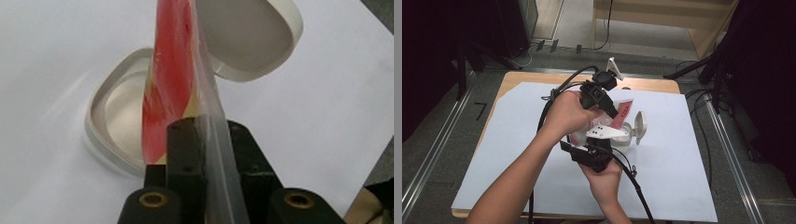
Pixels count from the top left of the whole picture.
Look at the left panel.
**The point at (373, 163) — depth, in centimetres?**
About 39.7 cm

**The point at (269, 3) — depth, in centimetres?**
About 16.7 cm

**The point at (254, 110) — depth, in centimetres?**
About 35.6 cm

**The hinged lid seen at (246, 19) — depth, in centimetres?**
About 18.5 cm

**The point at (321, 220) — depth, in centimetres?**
About 6.8 cm

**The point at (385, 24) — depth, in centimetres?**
About 135.2 cm

